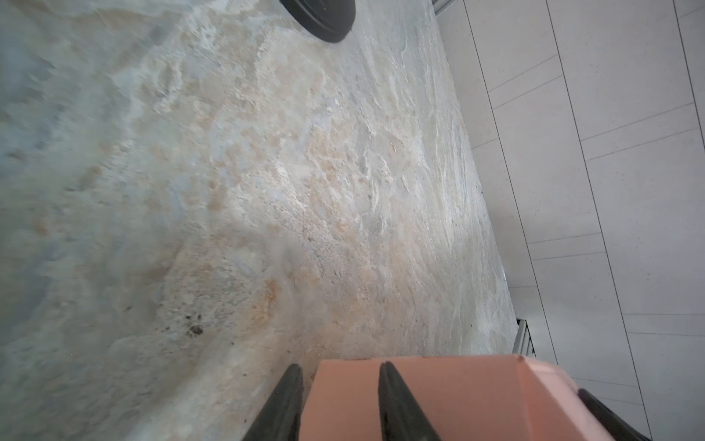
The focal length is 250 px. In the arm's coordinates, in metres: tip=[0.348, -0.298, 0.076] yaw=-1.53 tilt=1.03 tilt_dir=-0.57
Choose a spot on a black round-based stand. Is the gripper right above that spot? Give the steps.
Black round-based stand: at (326, 17)
Where the gripper would land: (255, 359)
Offset right in the picture ≈ 0.029 m
Offset up in the picture ≈ 0.263 m
Picture right, in the arm's axes = (cos(yaw), sin(yaw)) = (cos(-1.53), sin(-1.53)) = (0.041, -0.999)
Picture up, in the arm's axes = (-sin(yaw), cos(yaw)) = (0.999, 0.041)
Move = offset right × picture right + offset up × picture up = 0.029 × (0.041, -0.999) + 0.263 × (0.999, 0.041) = (0.264, -0.018) m
Target = tip + move = (0.348, -0.298) + (0.264, -0.018) = (0.612, -0.316) m
Length of the move = √(0.264² + (-0.018)²) = 0.265 m
Lined up (within 0.02 m)? 0.265 ≥ 0.02, so no
